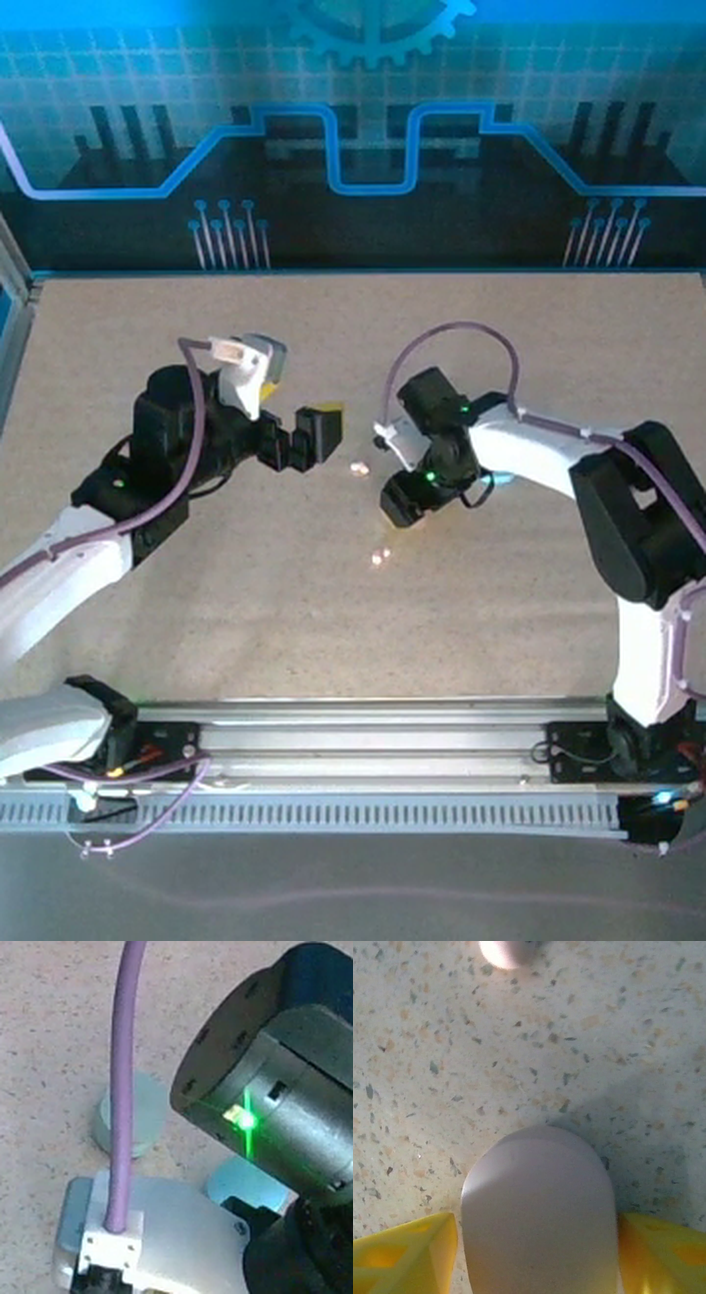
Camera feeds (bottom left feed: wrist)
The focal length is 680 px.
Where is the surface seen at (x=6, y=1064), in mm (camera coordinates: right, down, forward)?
(-115, -36, 450)

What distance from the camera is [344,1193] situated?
0.226 m

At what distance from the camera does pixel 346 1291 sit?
0.824 ft

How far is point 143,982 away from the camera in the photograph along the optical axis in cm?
55.5

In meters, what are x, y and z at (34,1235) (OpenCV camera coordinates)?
(-0.080, 0.065, 0.382)

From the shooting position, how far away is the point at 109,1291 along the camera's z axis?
0.252m

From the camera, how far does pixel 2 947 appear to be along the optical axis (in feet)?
1.714

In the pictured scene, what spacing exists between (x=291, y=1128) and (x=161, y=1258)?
3.10 inches

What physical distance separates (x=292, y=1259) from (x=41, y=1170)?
0.192m

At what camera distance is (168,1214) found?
280 millimetres

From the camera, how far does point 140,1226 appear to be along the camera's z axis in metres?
0.249

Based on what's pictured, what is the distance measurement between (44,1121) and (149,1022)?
137 millimetres

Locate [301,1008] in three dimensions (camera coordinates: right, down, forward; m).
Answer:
(0.034, -0.030, 0.190)

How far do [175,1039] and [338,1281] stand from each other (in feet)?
0.985

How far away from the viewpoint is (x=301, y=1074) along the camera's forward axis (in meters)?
0.206

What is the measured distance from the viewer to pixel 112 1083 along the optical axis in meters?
0.215
